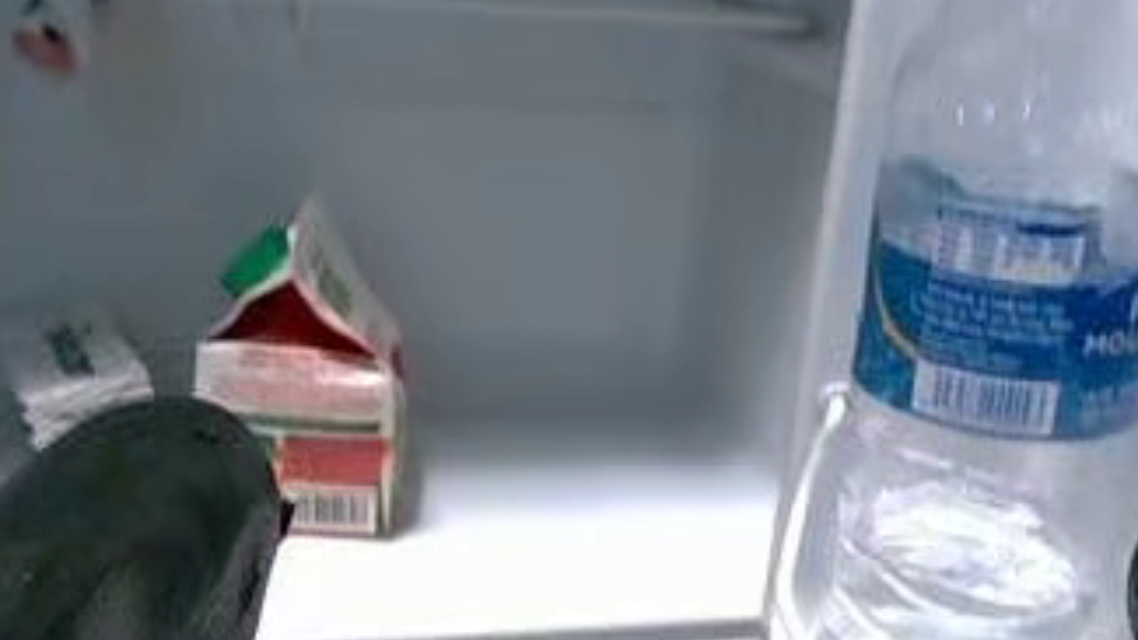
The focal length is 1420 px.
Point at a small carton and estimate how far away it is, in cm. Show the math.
Location: (302, 354)
Opposite edges: (232, 260), (393, 505)
Span in the image = sqrt((393 - 232)^2 + (505 - 260)^2) = 293 px
Actual span ≈ 10.1 cm
Distance from the camera = focal length * actual span / span in the image = 1420 * 10.1 / 293 = 48.9 cm
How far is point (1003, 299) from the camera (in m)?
0.281
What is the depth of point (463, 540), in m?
0.509
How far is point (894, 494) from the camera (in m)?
0.320
